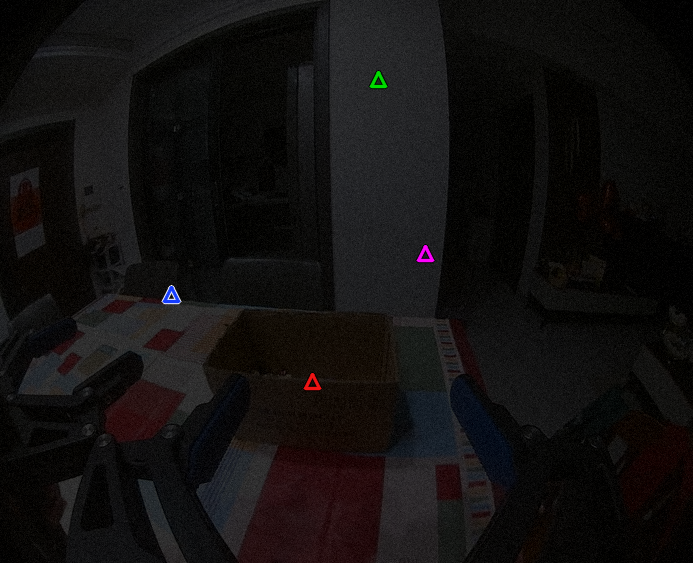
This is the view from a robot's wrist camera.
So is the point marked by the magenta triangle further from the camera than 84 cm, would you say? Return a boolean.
true

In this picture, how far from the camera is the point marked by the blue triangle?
81.5 cm

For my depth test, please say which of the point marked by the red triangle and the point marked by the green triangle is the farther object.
the point marked by the green triangle

